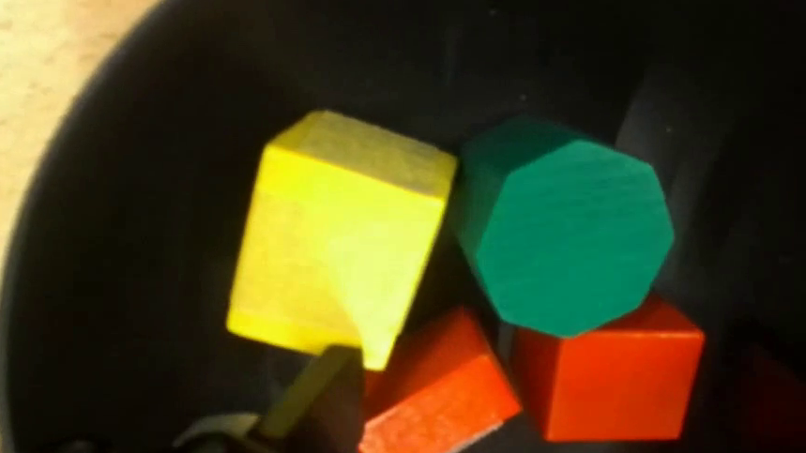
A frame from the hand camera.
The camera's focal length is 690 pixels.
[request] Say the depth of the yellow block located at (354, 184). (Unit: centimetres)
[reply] 12.3 cm
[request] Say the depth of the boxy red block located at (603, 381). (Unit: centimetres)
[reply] 14.9 cm
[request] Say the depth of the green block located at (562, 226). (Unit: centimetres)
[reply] 12.8 cm
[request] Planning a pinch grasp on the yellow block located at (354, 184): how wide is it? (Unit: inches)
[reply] 1.3 in
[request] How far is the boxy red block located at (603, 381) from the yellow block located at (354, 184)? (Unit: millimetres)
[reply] 69 mm
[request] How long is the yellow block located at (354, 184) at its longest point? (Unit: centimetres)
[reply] 4.9 cm
